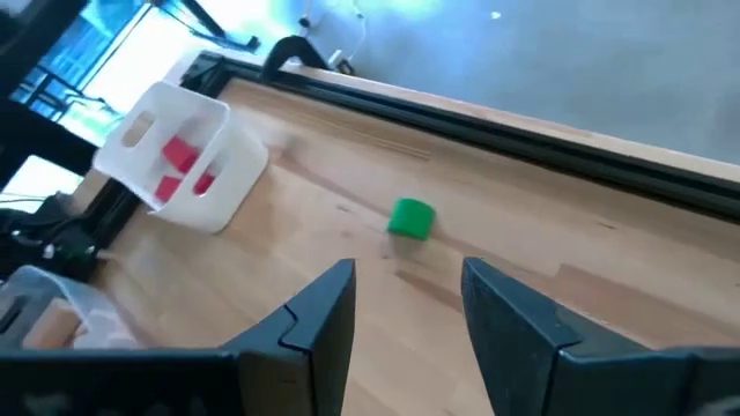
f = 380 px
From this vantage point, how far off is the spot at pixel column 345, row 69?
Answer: Close to 1763 mm.
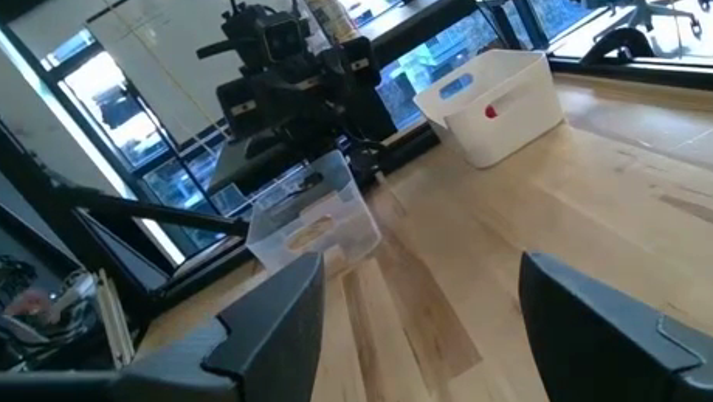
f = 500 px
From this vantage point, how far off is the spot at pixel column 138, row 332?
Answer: Close to 776 mm.
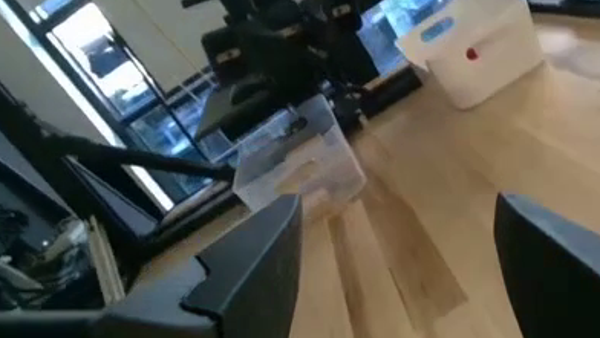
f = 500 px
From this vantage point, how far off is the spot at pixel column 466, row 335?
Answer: Close to 316 mm.
